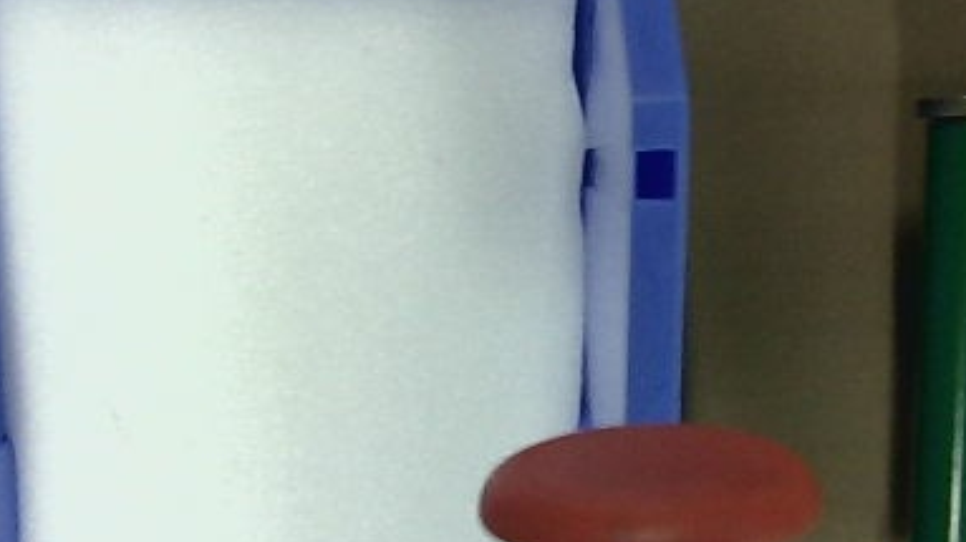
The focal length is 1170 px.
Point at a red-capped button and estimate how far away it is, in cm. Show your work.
Location: (669, 507)
Edge pixels: (482, 515), (818, 507)
Span in pixels = √((818 − 482)² + (515 − 507)²) = 336 px
Actual span ≈ 3.7 cm
Depth = focal length × actual span / span in pixels = 1170 × 3.7 / 336 = 12.9 cm
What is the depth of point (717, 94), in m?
0.376
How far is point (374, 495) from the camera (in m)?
0.356
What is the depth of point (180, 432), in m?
0.350
